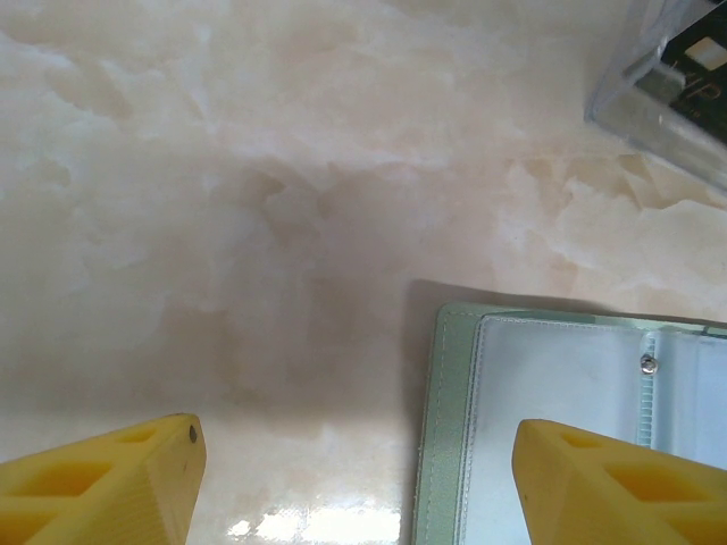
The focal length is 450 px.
Of the point at <474, 419> and the point at <80, 503>, the one with the larger depth is the point at <474, 419>.
The camera is separated from the point at <476, 48> by 16.0 centimeters.
Straight-line distance, the worktop @ <227, 170> to the point at <80, 503>: 11.2 centimeters.
Relative to the camera, the worktop @ <227, 170> sits at a depth of 14.9 centimeters.
